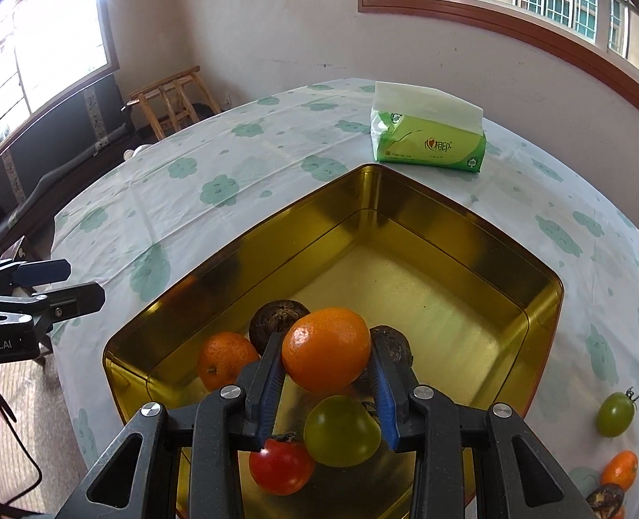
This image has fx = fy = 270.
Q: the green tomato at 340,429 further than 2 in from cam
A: Yes.
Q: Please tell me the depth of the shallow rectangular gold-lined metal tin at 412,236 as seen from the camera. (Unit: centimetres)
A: About 21.5 cm.
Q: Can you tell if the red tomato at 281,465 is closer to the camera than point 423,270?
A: Yes.
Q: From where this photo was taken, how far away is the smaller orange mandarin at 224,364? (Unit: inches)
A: About 4.8 in.
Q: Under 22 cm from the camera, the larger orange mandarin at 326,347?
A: Yes.
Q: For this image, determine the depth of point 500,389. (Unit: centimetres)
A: About 13.0 cm.
